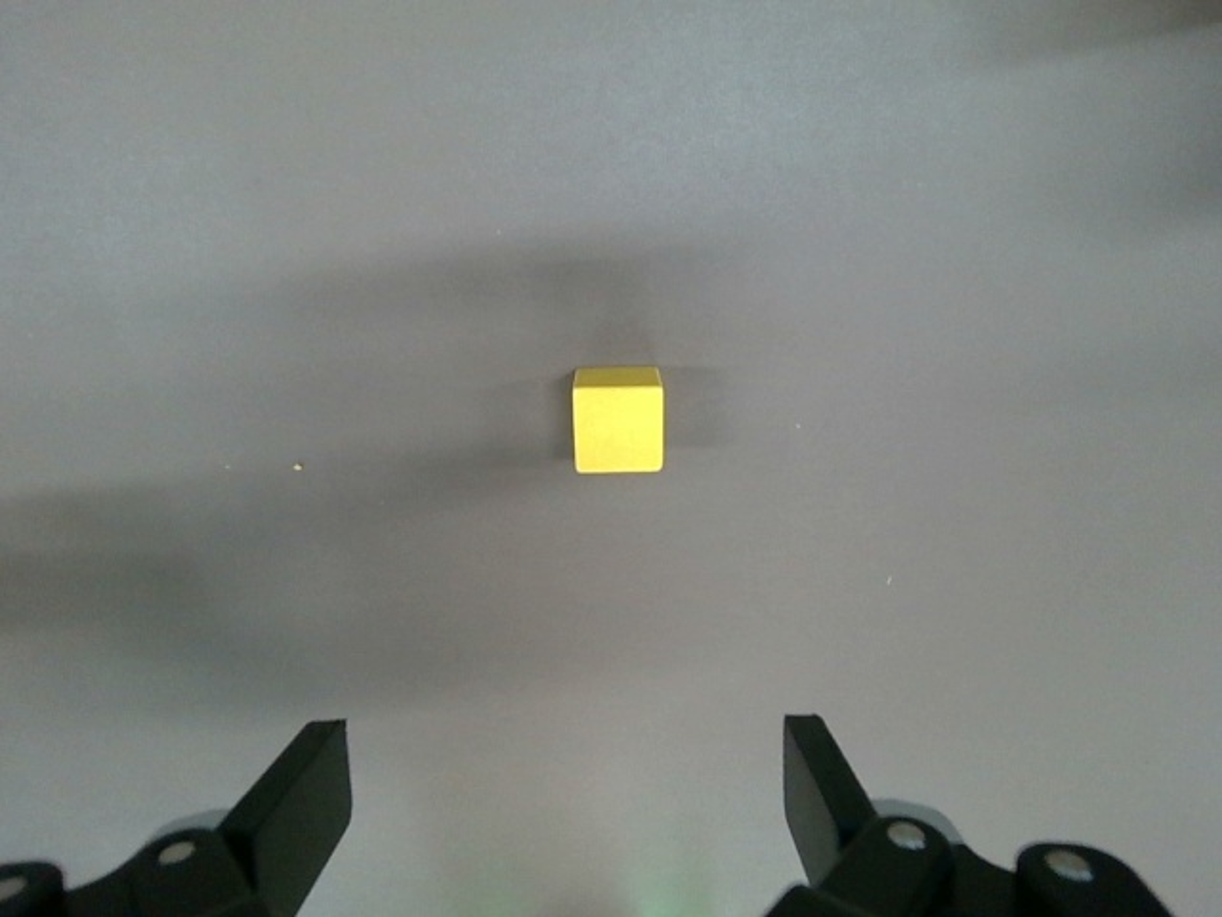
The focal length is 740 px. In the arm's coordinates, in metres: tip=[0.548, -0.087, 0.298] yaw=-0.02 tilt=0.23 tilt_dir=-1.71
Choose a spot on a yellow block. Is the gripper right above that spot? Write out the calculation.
Yellow block: pixel (619, 417)
Where the gripper would land: (603, 410)
Offset right in the image ≈ 0.008 m
Offset up in the image ≈ -0.003 m
Image right, in the arm's axes = (cos(yaw), sin(yaw)) = (cos(-0.02), sin(-0.02)) = (1.000, -0.020)
Image up, in the arm's axes = (-sin(yaw), cos(yaw)) = (0.020, 1.000)
Move = offset right × image right + offset up × image up = 0.008 × (1.000, -0.020) + (-0.003) × (0.020, 1.000) = (0.008, -0.003) m
New position = tip + move = (0.548, -0.087) + (0.008, -0.003) = (0.556, -0.090) m
Distance to move = √(0.008² + (-0.003)²) = 0.009 m
Lined up (within 0.02 m)? 0.009 < 0.02, so yes
